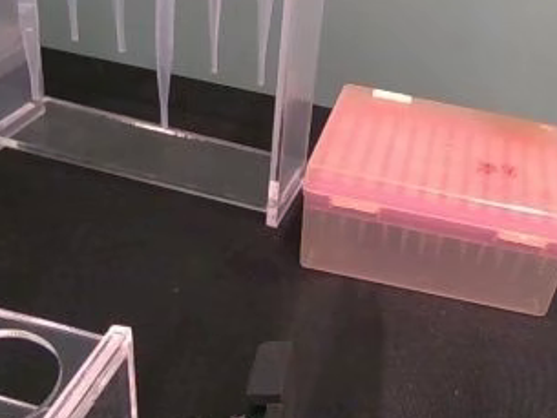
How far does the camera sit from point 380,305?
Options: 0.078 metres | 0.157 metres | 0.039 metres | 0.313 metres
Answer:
0.313 metres
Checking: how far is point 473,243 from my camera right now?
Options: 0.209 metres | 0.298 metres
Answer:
0.298 metres
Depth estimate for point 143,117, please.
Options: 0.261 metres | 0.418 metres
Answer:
0.418 metres
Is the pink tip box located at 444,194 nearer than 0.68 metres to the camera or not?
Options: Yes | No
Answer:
Yes
